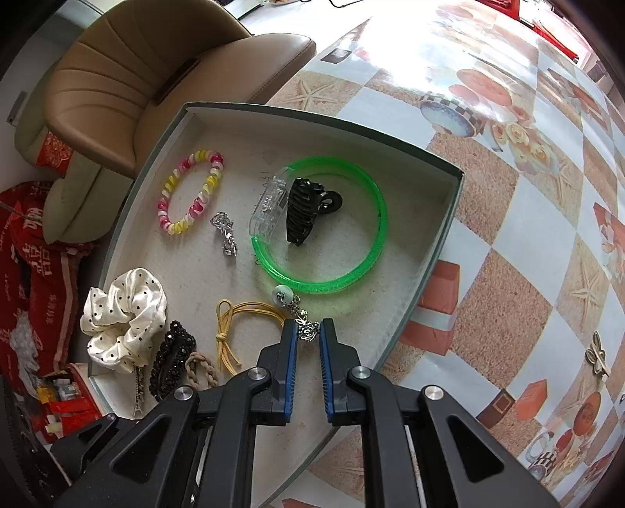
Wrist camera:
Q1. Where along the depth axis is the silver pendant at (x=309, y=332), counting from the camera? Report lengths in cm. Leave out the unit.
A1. 12.8

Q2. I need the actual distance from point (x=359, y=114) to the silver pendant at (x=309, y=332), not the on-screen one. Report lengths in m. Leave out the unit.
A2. 0.147

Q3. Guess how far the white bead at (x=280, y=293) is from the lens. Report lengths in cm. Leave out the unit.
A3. 13.0

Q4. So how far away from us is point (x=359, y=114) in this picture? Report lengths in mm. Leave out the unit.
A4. 141

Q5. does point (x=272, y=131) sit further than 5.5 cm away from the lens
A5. yes

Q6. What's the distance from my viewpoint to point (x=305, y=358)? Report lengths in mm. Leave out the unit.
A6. 129

